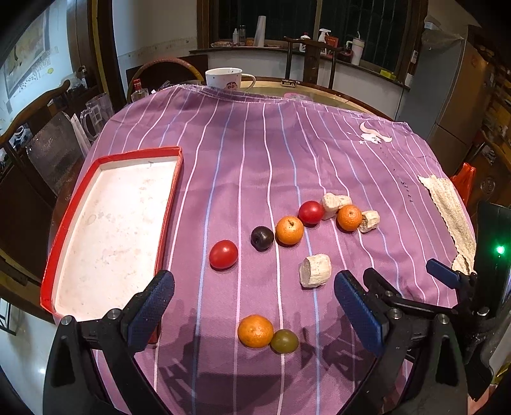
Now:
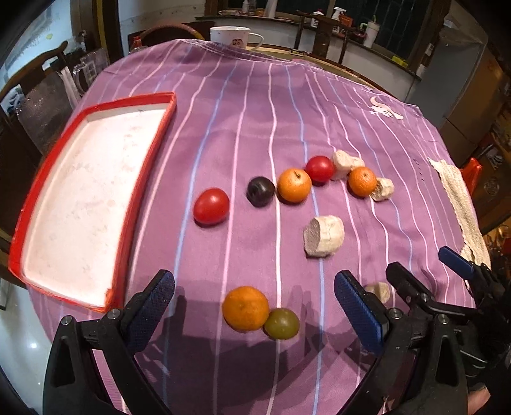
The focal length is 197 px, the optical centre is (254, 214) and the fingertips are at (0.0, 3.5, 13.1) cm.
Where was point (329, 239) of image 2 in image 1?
[318, 273]
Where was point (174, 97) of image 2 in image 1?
[180, 151]
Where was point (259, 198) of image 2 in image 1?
[261, 244]
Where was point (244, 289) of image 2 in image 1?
[253, 316]
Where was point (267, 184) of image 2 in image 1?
[267, 233]
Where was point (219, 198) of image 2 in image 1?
[229, 248]
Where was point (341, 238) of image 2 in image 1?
[328, 272]
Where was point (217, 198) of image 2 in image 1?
[228, 248]
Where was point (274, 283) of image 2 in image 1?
[277, 311]
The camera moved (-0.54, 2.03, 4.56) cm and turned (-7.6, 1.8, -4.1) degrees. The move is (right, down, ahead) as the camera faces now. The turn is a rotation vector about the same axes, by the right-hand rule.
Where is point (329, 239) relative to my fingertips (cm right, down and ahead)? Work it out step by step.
Same point in image 1: (318, 273)
Lens distortion: small
Corrected for the turn = (318, 273) rotated by (7.6, -1.8, 4.1) degrees = (306, 249)
Parallax in x = 306 − 329 = -23 px
Pixels from centre = 306 − 254 = 52 px
Depth = (focal length × move right − pixels from centre × move ahead) / parallax = (197 × (-0.54) − 52 × 4.56) / (-23) = (-106.38 − 237.12) / (-23) = -343.5 / (-23) = 14.9 cm
Right of the camera ≈ 6.0 cm
Down from the camera ≈ 1.9 cm
Offset = (right, down, depth) − fingertips = (6.0, 1.9, 14.9) − (0.0, 3.5, 13.1) = (6.0, -1.6, 1.8) cm
Is that point where the fingertips would close? no
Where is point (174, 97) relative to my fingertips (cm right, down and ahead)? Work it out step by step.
Same point in image 1: (180, 151)
Lens distortion: too large to triangulate
Estimated depth ≈ 23.1 cm
Right of the camera ≈ -11.7 cm
Down from the camera ≈ -17.0 cm
Offset = (right, down, depth) − fingertips = (-11.7, -17.0, 23.1) − (0.0, 3.5, 13.1) = (-11.7, -20.5, 10.0) cm
Is that point where the fingertips would close? no
